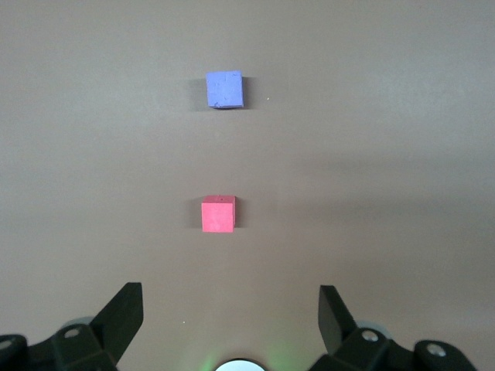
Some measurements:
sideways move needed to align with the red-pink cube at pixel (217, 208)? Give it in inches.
Left: 2 in.
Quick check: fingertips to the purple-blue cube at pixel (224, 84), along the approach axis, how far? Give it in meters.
0.38 m.
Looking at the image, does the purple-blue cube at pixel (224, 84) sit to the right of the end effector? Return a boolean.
False
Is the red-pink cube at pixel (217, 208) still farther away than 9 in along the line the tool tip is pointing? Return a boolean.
True
